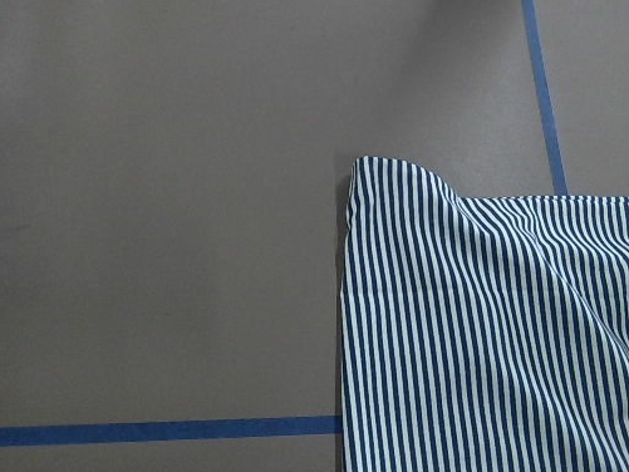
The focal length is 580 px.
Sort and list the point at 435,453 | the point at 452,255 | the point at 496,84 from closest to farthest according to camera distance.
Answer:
the point at 435,453, the point at 452,255, the point at 496,84

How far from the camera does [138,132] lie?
39.0cm

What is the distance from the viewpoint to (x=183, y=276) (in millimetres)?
360

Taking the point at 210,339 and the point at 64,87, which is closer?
the point at 210,339

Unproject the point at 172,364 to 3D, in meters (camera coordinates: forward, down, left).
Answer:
(0.342, 0.074, 0.082)

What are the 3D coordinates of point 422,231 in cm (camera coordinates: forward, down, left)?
(37.7, -0.3, -7.0)

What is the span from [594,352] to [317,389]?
17.4 cm

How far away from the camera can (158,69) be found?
0.408 m

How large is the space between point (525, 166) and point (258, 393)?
240 mm

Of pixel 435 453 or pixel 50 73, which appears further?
pixel 50 73

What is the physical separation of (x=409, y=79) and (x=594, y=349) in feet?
0.733

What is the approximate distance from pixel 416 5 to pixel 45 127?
0.279 metres

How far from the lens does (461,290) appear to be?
362mm

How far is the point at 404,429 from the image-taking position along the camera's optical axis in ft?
1.115

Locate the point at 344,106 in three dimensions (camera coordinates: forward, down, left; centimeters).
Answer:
(41.1, -9.1, -2.1)

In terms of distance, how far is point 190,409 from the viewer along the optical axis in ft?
1.096

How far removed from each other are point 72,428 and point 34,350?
0.162 ft

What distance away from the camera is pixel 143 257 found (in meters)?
0.362

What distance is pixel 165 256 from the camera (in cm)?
36.3

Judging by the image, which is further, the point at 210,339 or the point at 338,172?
the point at 338,172

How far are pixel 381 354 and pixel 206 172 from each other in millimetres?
161

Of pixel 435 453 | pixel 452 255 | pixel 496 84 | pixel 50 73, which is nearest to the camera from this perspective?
pixel 435 453

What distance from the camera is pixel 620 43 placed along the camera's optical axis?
453 millimetres
